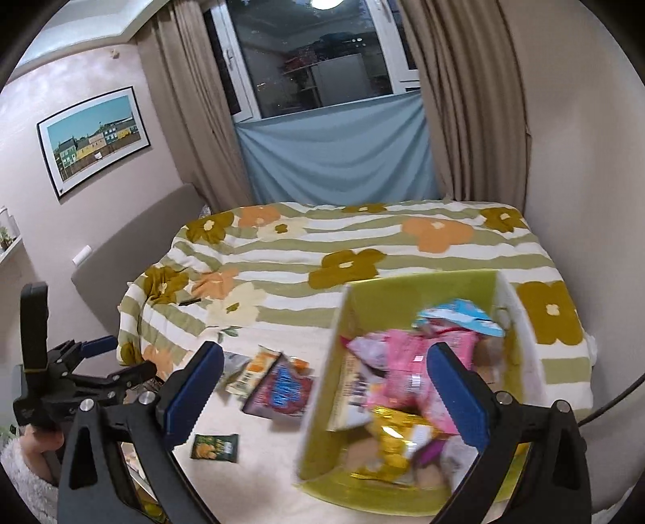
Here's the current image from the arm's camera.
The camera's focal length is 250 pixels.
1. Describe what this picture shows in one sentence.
Black gripper jaws with blue pads reach toward a yellow-green bin of colourful snack packets, with more packets lying beside it and a bed with a floral striped cover behind.
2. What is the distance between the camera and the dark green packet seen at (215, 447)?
31.7 centimeters
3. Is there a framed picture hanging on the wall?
Yes, a framed picture of colourful houses hangs on the left wall.
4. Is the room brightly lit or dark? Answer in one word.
Bright
